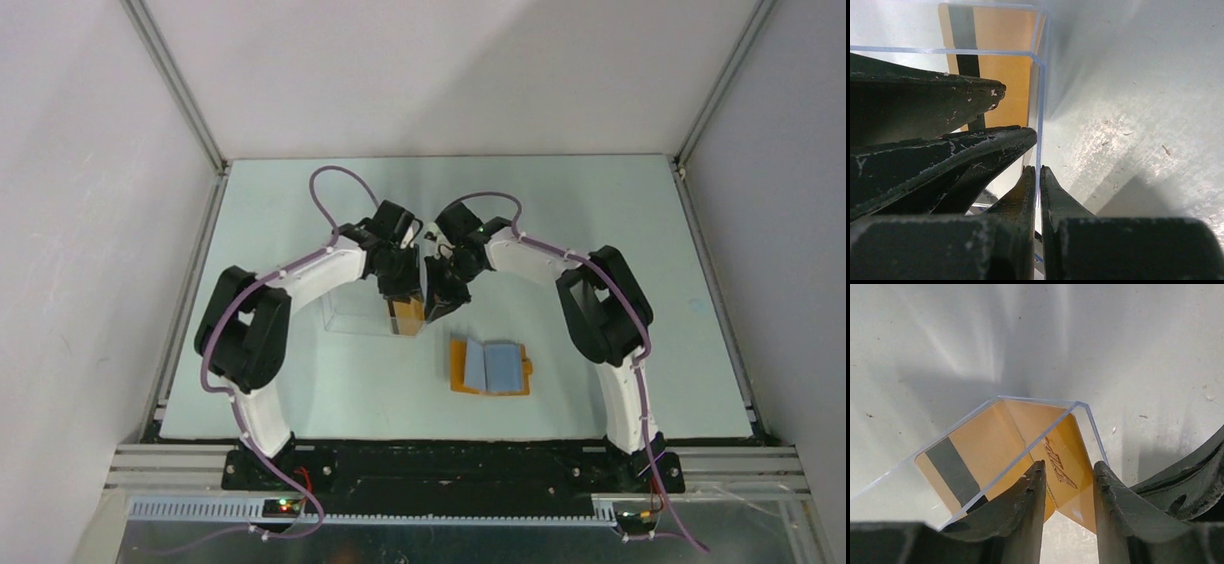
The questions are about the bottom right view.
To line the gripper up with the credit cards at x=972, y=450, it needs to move 5 cm left.
